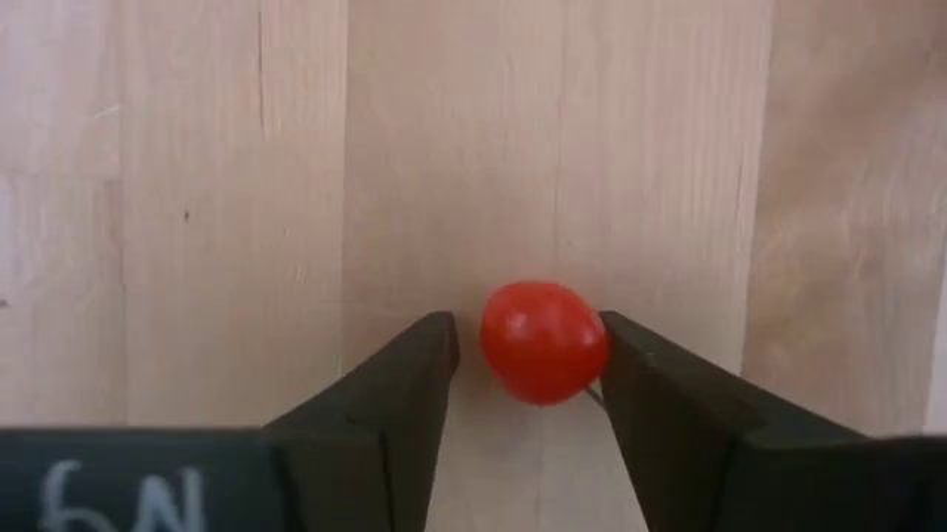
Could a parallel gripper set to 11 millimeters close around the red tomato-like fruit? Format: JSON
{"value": false}
